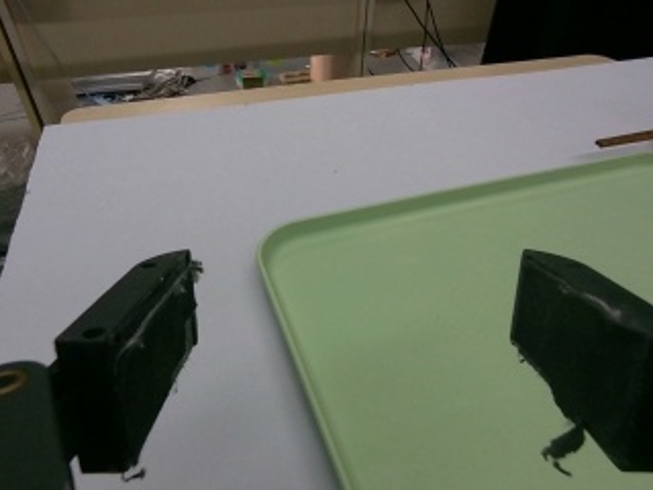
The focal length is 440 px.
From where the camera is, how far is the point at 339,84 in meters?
0.57

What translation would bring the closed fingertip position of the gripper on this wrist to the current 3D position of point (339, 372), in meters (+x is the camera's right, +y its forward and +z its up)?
(-0.002, 0.106, -0.056)

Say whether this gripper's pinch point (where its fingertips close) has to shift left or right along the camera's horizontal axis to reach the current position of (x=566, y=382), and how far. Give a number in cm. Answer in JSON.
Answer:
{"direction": "right", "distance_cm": 3.7}

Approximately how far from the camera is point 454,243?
29.6cm

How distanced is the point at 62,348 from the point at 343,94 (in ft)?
1.55

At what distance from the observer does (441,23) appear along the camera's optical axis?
164.3cm

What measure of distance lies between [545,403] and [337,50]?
1596 mm

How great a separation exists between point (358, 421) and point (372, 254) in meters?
0.12

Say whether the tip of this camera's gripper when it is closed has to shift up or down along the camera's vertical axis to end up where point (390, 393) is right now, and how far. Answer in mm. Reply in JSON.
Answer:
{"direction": "down", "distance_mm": 63}

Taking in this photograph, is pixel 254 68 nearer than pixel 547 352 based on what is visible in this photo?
No

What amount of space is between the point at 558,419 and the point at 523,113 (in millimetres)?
359

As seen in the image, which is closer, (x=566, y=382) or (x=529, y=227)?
(x=566, y=382)

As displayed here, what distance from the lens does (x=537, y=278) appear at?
9.1cm

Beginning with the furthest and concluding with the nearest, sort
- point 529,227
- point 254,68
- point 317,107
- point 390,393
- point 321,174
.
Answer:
1. point 254,68
2. point 317,107
3. point 321,174
4. point 529,227
5. point 390,393

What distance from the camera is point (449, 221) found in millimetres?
315

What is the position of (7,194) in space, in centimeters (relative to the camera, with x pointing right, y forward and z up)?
(-115.7, 157.7, 18.1)

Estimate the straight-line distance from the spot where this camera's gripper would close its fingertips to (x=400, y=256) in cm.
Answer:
17.7

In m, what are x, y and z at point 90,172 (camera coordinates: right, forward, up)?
(-0.196, 0.364, 0.060)

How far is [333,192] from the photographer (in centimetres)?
34.7

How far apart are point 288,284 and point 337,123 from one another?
232 millimetres

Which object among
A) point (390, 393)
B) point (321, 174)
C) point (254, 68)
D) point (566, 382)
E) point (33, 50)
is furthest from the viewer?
point (254, 68)

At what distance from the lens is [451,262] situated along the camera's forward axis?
28.3 cm

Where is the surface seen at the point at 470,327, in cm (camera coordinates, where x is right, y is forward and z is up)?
(7.8, 24.2, -4.5)

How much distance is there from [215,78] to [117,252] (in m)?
1.59

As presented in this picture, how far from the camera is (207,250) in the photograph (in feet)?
0.95

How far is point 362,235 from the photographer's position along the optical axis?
0.30 meters

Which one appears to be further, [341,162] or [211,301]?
[341,162]
